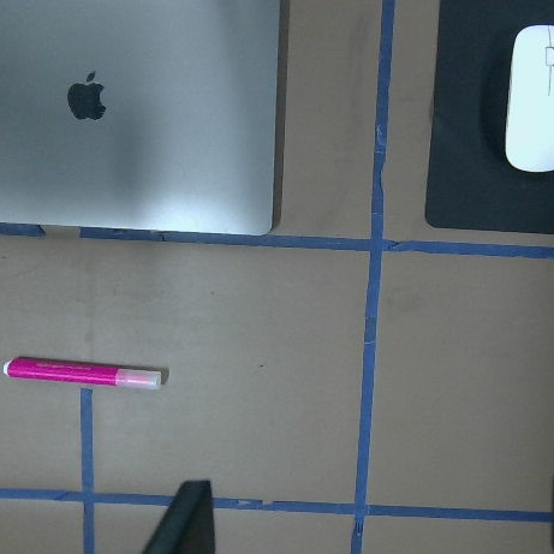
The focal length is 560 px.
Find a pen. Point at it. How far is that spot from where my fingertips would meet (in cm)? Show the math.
Where the fingertips would meet: at (378, 489), depth ≈ 16.0 cm
Pen: at (84, 374), depth ≈ 48.2 cm
Forward = object depth − fingertip depth = 48.2 − 16.0 = 32.2 cm
Right of the fingertips ≈ -23.0 cm
Down from the fingertips ≈ 1.6 cm
Total distance = √(forward² + right² + down²) = √(32.2² + (-23.0)² + 1.6²) = 39.6 cm
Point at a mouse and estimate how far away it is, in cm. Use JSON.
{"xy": [546, 97], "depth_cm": 43.7}
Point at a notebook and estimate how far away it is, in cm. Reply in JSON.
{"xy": [132, 158], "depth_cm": 45.7}
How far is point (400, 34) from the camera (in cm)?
45.1
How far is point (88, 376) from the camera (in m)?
0.481
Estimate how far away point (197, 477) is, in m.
0.504
